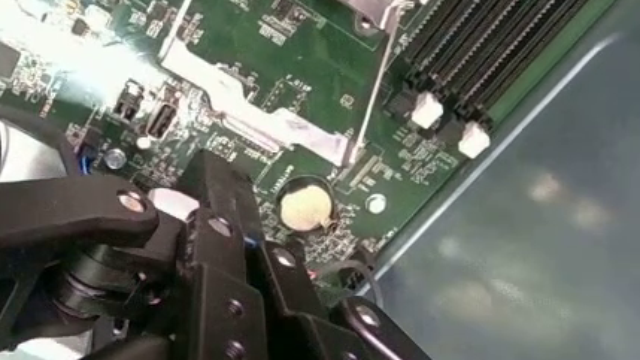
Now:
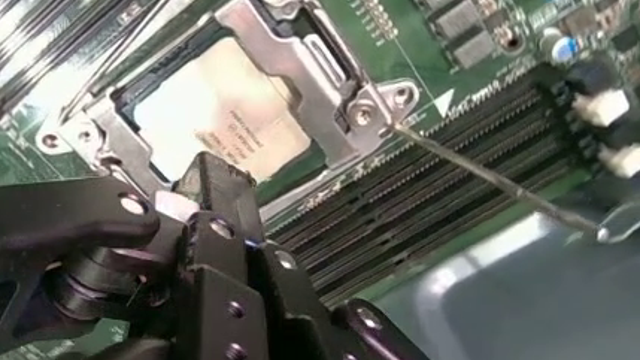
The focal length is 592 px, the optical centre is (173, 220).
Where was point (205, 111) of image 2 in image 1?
out of view
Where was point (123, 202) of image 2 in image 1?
on the gripper
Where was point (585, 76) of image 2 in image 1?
out of view
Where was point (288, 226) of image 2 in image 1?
out of view
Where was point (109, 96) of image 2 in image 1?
out of view
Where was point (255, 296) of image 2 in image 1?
on the gripper
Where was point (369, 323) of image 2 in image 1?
on the gripper
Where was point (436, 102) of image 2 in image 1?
out of view
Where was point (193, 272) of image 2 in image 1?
on the gripper
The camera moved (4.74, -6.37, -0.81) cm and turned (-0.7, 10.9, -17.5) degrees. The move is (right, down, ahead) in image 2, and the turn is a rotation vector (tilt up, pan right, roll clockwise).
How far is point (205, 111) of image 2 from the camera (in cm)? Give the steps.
Same point in image 1: out of view, so can't triangulate
Depth: about 17.5 cm
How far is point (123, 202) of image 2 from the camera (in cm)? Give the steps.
Same point in image 1: it moves with the camera, so can't triangulate
Depth: about 11.3 cm
